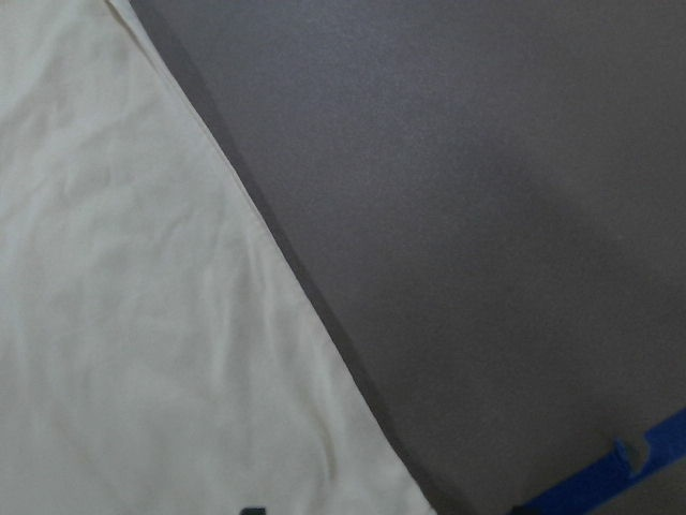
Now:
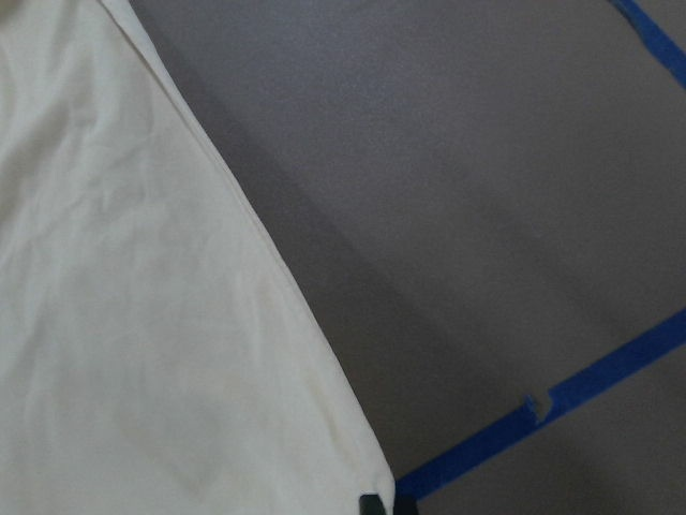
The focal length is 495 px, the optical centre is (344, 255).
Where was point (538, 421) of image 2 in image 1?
[633, 473]
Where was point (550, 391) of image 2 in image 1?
[646, 434]
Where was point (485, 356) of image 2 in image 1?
[559, 388]
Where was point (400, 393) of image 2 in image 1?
[450, 434]
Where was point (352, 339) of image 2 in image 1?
[388, 365]
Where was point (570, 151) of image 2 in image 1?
[655, 135]
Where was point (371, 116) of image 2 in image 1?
[408, 101]
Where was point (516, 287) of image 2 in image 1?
[595, 299]
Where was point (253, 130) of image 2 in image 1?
[270, 121]
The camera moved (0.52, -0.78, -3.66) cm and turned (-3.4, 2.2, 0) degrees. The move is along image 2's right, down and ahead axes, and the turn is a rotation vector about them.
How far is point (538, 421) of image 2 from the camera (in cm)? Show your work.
Same point in image 1: (633, 473)
Lens distortion: small
Without the rotation = (633, 473) rotated by (3.4, -2.2, 0) degrees = (602, 435)
Shift in x = 602 - 538 = 64 px
Pixels from centre = 602 - 344 = 258 px
Depth = (focal length · move right - pixels from centre · move ahead) / shift = (495 · 0.52 - 258 · (-3.66)) / 64 = (257.4 - (-944.28)) / 64 = 1201.68 / 64 = 18.8 cm
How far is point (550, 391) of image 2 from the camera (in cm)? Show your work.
Same point in image 1: (646, 434)
Lens distortion: small
Without the rotation = (646, 434) rotated by (3.4, -2.2, 0) degrees = (615, 398)
Shift in x = 615 - 550 = 65 px
Pixels from centre = 615 - 344 = 271 px
Depth = (focal length · move right - pixels from centre · move ahead) / shift = (495 · 0.52 - 271 · (-3.66)) / 65 = (257.4 - (-991.86)) / 65 = 1249.26 / 65 = 19.2 cm
